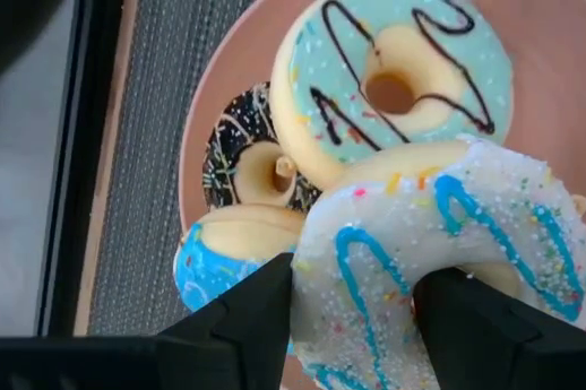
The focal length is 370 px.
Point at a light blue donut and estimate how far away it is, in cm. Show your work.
Location: (336, 111)
Edges: (293, 81), (511, 81)
Size in pixels = 511 - 293 = 218 px
Actual size ≈ 6.5 cm
Distance = focal length * actual size / size in pixels = 370 * 6.5 / 218 = 11.0 cm
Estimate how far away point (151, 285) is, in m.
0.24
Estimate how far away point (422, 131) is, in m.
0.10
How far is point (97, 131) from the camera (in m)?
0.25
